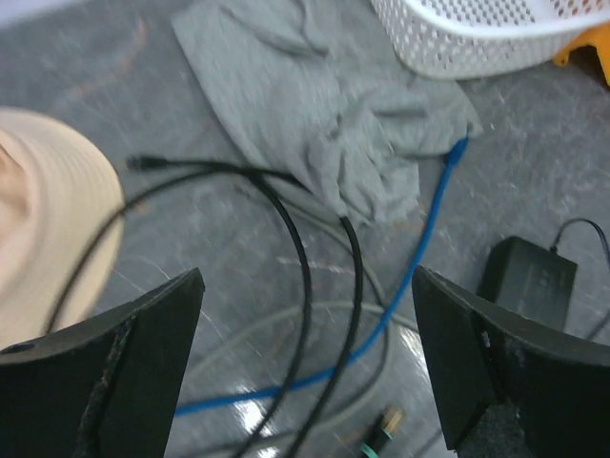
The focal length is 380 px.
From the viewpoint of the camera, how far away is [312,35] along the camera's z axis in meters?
0.372

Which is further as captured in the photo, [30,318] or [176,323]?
[30,318]

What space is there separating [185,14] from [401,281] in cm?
35.7

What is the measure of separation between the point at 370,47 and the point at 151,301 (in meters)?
0.352

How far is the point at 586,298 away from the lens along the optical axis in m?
0.330

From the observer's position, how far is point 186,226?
0.336 metres

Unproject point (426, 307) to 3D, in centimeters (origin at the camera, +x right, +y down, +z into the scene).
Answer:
(4.1, 2.8, 13.3)

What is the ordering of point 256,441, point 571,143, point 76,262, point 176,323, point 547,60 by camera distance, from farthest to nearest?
point 547,60 → point 571,143 → point 76,262 → point 256,441 → point 176,323

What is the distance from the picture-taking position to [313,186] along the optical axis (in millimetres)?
285

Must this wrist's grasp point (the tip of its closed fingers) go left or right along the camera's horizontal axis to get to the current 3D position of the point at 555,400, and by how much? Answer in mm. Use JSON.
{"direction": "right", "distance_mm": 43}

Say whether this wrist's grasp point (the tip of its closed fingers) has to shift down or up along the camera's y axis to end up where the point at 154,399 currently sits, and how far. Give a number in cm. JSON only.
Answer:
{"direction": "down", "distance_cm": 2.9}

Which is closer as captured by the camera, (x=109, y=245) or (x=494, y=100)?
(x=109, y=245)

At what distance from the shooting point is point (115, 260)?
32.3 cm

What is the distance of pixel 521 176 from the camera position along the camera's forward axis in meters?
0.365

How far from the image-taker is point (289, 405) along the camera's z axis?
29.4 centimetres

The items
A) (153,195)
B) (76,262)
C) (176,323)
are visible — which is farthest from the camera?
(153,195)

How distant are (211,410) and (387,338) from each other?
0.152 m

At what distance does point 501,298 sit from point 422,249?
0.246ft

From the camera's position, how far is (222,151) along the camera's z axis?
358 mm

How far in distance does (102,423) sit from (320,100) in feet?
0.933

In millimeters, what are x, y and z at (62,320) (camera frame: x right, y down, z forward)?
(-199, 72, 297)

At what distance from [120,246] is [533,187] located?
1.282 feet

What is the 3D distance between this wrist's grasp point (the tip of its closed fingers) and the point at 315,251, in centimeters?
18.5

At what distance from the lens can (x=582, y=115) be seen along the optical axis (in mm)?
391

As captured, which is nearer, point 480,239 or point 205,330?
point 205,330

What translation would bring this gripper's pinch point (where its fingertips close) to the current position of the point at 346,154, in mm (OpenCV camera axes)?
(30, -78, 141)

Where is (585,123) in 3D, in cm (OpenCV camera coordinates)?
(28.9, -11.2, 38.8)
